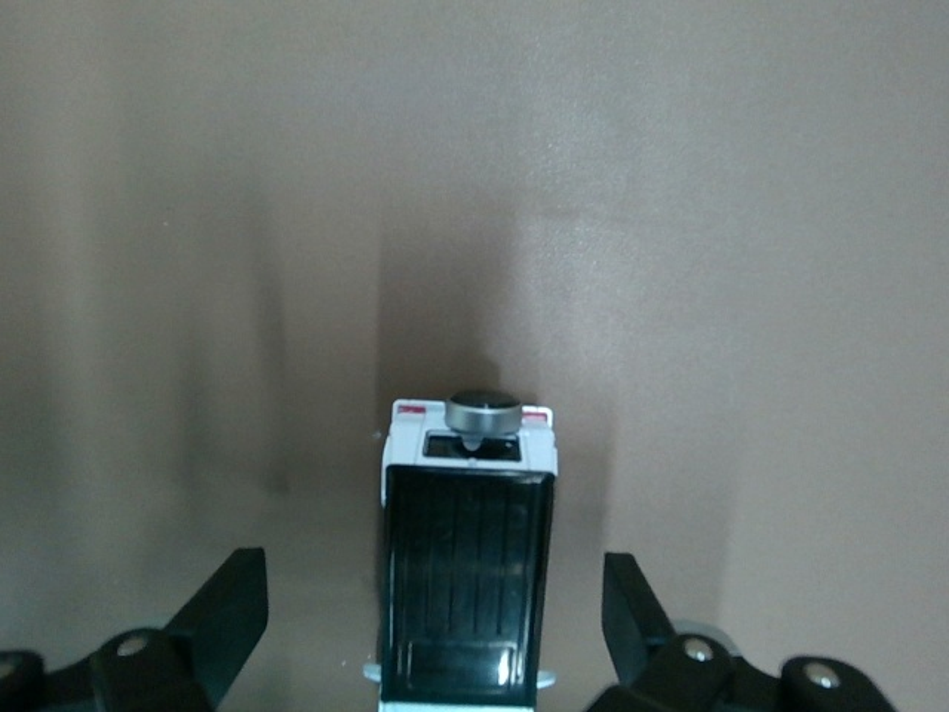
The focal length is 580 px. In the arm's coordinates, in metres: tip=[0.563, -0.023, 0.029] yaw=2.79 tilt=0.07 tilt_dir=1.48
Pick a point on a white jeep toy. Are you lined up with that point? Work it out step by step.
White jeep toy: pixel (466, 571)
Spot straight below the gripper: (440, 567)
Error right in the picture: about 0.007 m
Error up in the picture: about 0.006 m
Picture right, in the arm's axes = (cos(yaw), sin(yaw)) = (cos(2.79), sin(2.79)) = (-0.939, 0.344)
Picture up, in the arm's axes = (-sin(yaw), cos(yaw)) = (-0.344, -0.939)
Move = error right * picture right + error up * picture up = 0.007 * (-0.939, 0.344) + 0.006 * (-0.344, -0.939) = (-0.009, -0.003) m
New position = tip + move = (0.563, -0.023) + (-0.009, -0.003) = (0.554, -0.026) m
Distance to move = sqrt((-0.009)^2 + (-0.003)^2) = 0.009 m
Lined up (within 0.02 m)? 0.009 < 0.02, so yes
